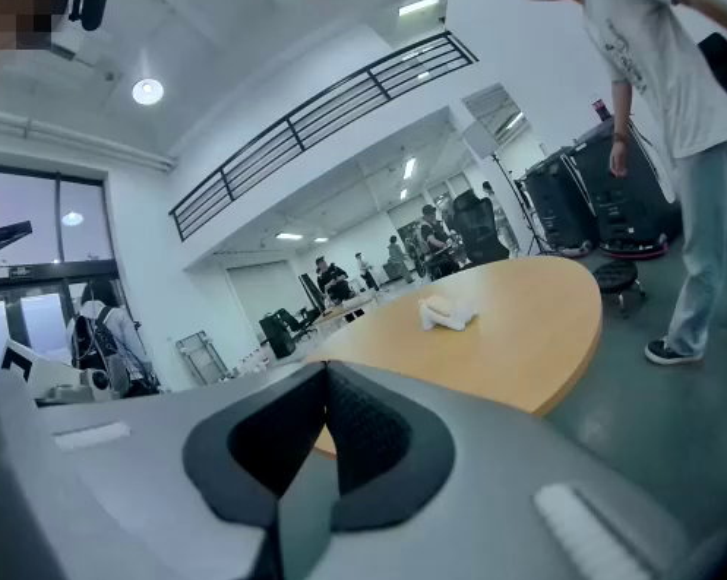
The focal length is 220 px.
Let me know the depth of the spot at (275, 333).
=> The camera is 4.87 m from the spot at (275, 333).
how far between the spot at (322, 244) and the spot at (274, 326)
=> Roughly 2.63 m in a straight line.
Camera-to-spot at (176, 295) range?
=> 3.17 m from the camera.
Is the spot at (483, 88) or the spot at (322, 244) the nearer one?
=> the spot at (483, 88)
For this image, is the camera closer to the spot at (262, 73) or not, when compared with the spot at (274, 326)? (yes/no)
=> Yes
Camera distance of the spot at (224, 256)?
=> I'd say 4.45 m.
